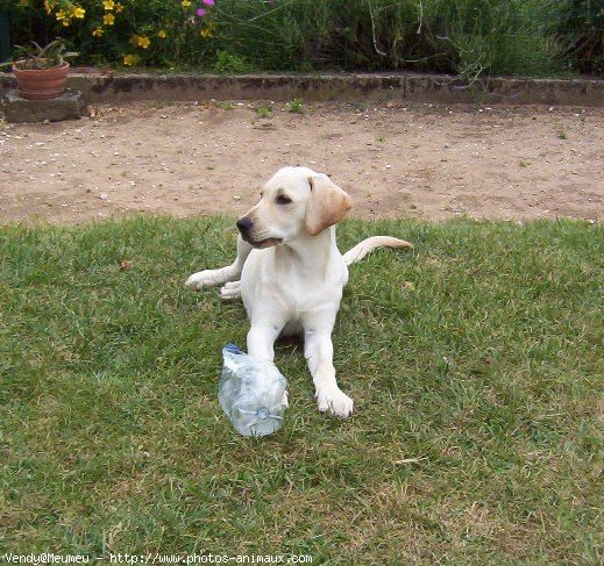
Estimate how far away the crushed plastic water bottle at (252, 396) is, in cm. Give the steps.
Edge pixels: (243, 351), (243, 436)
Actual span ≈ 32.4 cm
Span in pixels = 436 − 351 = 85 px
Focal length ≈ 810 px
Depth = focal length × actual span ÷ span in pixels = 810 × 32.4 ÷ 85 = 308.8 cm
